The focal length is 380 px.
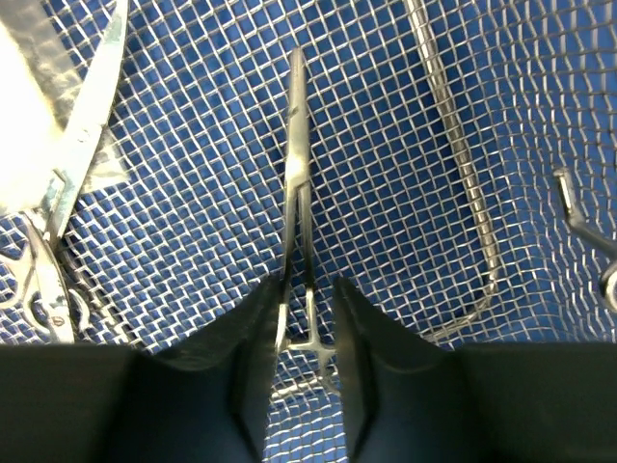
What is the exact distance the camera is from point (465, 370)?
32mm

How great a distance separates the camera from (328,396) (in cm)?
17.2

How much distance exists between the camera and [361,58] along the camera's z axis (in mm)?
122

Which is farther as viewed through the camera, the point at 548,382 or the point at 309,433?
the point at 309,433

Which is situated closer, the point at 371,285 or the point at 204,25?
the point at 204,25

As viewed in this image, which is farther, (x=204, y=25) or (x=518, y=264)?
(x=518, y=264)

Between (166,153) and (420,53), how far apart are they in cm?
9.2

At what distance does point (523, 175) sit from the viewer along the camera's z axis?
0.133 meters

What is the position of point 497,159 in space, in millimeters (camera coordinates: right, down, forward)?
(68, -25, 133)

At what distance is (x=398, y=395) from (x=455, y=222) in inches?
4.27

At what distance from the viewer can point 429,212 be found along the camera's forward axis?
5.58 inches

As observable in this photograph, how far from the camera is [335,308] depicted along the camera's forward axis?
11.9 centimetres

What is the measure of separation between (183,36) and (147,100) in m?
0.024

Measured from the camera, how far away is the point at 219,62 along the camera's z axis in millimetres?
123

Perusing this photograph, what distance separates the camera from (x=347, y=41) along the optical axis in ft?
0.395

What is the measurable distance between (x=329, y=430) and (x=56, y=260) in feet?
0.443

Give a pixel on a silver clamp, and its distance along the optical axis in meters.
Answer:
(297,145), 0.127 meters

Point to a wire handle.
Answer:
(464,164)

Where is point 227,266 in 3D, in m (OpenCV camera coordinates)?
(-0.031, 0.014, 0.150)
